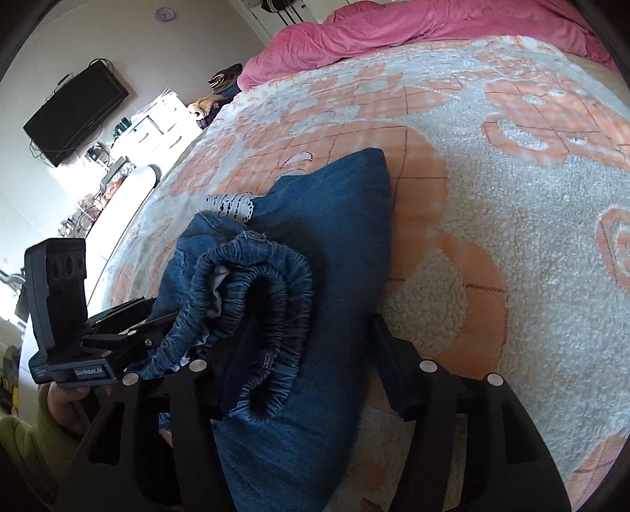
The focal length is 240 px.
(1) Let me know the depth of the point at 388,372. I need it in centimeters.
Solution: Approximately 7.9 cm.
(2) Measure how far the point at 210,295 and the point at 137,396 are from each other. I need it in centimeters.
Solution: About 6.0 cm, straight-line.
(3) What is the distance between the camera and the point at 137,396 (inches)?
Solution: About 2.0 in from the camera.
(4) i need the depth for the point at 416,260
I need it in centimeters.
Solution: Around 12.0 cm.
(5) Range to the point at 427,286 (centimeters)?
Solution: Maybe 10.9 cm.
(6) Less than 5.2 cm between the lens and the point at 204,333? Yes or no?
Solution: No
